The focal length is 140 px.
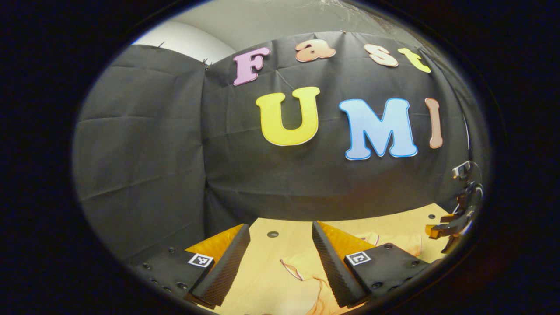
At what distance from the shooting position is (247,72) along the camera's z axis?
492 mm

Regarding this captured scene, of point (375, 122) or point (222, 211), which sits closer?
point (375, 122)

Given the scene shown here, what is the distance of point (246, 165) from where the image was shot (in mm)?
536

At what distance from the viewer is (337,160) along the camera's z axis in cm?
43.8

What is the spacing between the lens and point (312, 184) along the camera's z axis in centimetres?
46.7

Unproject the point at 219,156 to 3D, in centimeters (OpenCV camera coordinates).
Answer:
(-26.6, -2.2, 57.0)

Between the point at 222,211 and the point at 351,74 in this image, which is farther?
the point at 222,211

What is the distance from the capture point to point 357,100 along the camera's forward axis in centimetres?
39.1

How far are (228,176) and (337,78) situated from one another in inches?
24.67

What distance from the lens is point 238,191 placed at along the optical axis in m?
0.548

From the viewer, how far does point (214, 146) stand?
571 mm

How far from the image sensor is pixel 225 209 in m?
0.588

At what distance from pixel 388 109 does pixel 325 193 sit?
0.430 meters

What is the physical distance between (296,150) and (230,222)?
1.634 feet

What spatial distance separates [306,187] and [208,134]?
0.497m

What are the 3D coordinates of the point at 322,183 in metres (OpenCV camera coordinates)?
(0.145, 0.085, 0.458)

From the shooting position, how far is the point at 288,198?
49.4 cm

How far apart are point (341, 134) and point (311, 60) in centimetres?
38.0

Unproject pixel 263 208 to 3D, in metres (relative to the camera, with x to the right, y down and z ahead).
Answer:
(-0.068, 0.210, 0.524)

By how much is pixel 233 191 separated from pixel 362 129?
0.561 m
